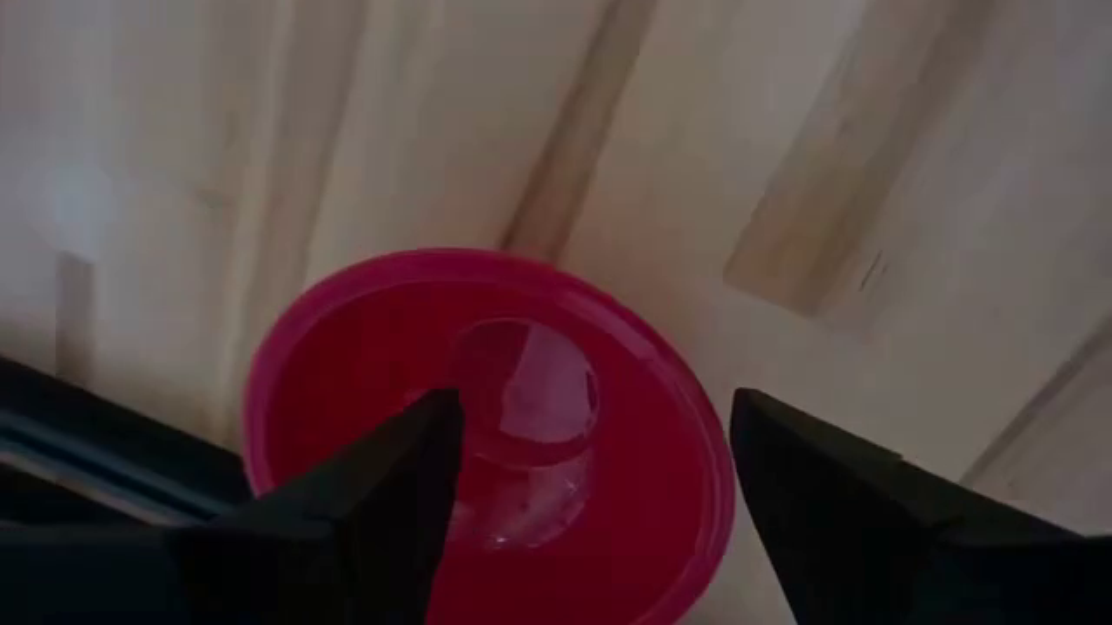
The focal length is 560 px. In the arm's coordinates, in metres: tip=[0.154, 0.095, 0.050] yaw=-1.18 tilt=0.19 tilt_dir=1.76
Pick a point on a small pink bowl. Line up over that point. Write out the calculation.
Small pink bowl: pixel (487, 453)
Spot straight below the gripper: (621, 372)
Error right in the picture ≈ -0.040 m
Error up in the picture ≈ -0.036 m
Picture right, in the arm's axes = (cos(yaw), sin(yaw)) = (cos(-1.18), sin(-1.18)) = (0.381, -0.925)
Picture up, in the arm's axes = (-sin(yaw), cos(yaw)) = (0.925, 0.381)
Move = error right × picture right + error up × picture up = -0.040 × (0.381, -0.925) + (-0.036) × (0.925, 0.381) = (-0.049, 0.023) m
Goal = tip + move = (0.154, 0.095) + (-0.049, 0.023) = (0.105, 0.118) m
Distance to move = √((-0.049)² + 0.023²) = 0.054 m
Lined up before moving (within 0.02 m)? 0.054 ≥ 0.02, so no
